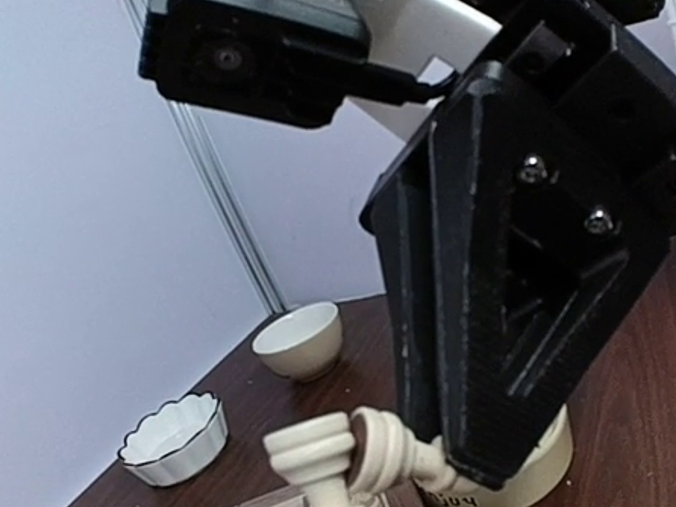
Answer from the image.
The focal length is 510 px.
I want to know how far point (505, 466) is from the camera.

It's roughly 0.086 m from the lens.

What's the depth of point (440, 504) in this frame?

I'd say 0.318 m.

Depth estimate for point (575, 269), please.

About 0.117 m.

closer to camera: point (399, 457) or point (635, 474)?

Point (399, 457).

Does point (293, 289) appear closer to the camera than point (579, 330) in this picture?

no

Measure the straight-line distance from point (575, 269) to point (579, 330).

Around 0.021 m, point to point.

